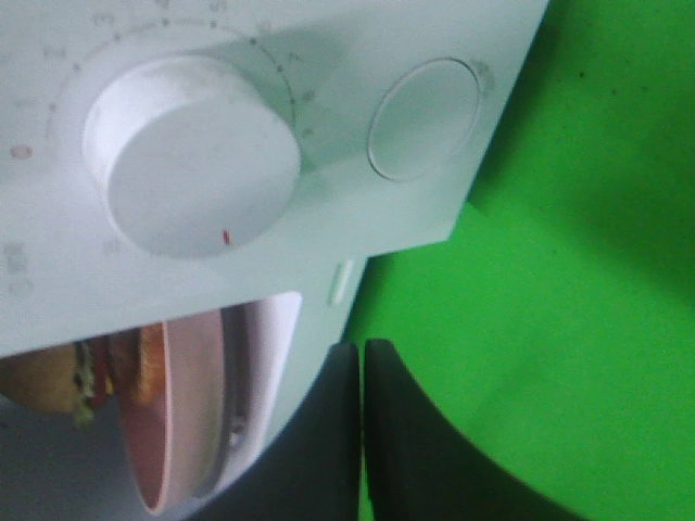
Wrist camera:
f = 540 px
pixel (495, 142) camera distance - 18.2 centimeters
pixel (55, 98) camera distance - 9.1 centimeters
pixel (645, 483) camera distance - 15.5 centimeters
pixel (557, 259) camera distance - 16.9 centimeters
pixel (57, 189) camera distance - 10.2 centimeters
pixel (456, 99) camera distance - 13.6 centimeters
